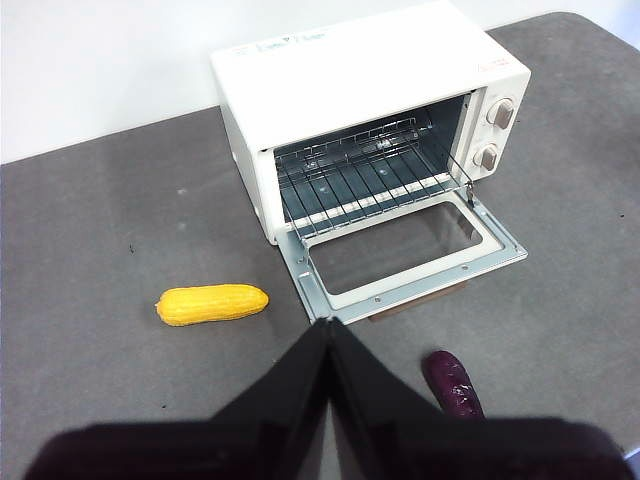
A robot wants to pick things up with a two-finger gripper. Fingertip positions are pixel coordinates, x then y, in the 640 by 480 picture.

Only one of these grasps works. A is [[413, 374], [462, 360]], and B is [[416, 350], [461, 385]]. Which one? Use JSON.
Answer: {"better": "A", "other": "finger_hits_object"}

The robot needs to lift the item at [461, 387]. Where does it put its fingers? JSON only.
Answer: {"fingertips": [[412, 396], [485, 385]]}

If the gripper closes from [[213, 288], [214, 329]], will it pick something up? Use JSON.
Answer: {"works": true}

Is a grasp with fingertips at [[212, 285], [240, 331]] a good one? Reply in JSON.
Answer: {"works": true}

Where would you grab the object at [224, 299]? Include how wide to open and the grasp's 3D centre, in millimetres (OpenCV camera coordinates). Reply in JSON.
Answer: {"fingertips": [[209, 284], [218, 335]], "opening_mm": 79, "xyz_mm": [-147, 88, 586]}

